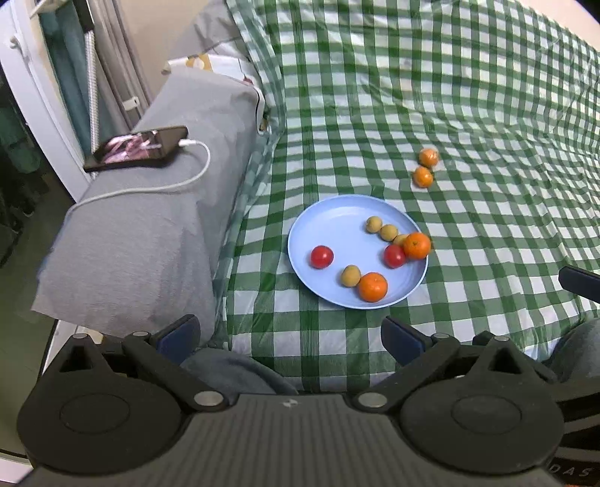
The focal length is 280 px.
Is the blue plate @ <319, 232> further away from the camera than the spot at <327, 102>? No
What's the range from the camera to the spot at <83, 343>? ~7.4 centimeters
Can you measure the blue plate @ <319, 232> to the spot at <101, 123>? ~73.0 centimeters
Give an estimate of the distance between the spot at <147, 362> and the spot at <303, 182>. ~44.2 centimeters
Tell me the distance from the camera to the spot at <101, 123>. ~62.1 centimeters
Ranking the spot at <349, 263> and the spot at <303, 182> by distance from the camera, which comes out farther? The spot at <303, 182>
Estimate, in the real 3D scene, the distance from the spot at <349, 263> to the spot at <327, 102>. ~44.5 centimeters
Give me the depth of the spot at <342, 308>. ~34.4 centimeters
